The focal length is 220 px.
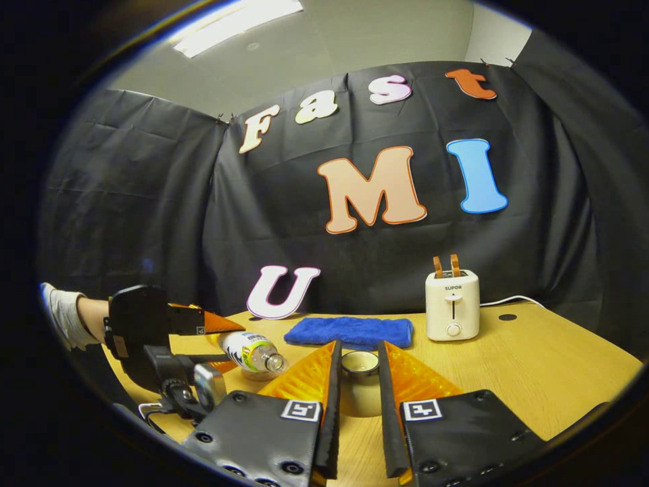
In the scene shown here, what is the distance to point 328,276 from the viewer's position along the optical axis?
0.836 m

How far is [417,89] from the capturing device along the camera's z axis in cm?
69.9

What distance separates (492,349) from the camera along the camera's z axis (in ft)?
0.922

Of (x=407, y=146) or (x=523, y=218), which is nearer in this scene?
(x=523, y=218)

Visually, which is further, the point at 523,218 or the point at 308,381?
the point at 523,218

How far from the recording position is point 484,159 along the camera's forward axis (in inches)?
21.32

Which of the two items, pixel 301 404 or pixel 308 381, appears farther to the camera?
pixel 308 381

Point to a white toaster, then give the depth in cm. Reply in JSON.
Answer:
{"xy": [452, 304], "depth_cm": 37.1}

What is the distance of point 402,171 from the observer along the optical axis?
0.699m

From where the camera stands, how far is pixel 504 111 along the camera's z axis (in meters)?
0.478

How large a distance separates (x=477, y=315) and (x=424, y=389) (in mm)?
403

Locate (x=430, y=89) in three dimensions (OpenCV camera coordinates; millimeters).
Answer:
(435, -814, 664)

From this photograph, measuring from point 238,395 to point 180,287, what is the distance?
3.745 feet

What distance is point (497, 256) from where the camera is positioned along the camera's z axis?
512mm

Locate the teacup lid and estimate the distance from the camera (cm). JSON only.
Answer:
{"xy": [359, 363], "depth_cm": 12.1}

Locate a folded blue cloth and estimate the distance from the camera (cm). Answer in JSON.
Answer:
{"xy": [351, 331], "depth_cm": 48.8}

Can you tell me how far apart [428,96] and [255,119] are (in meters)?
1.080

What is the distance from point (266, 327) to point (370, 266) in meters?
0.445

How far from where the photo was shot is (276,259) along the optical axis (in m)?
0.947

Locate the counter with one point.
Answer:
(537, 379)

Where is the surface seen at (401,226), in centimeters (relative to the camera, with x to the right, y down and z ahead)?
(25.9, -6.5, 69.5)
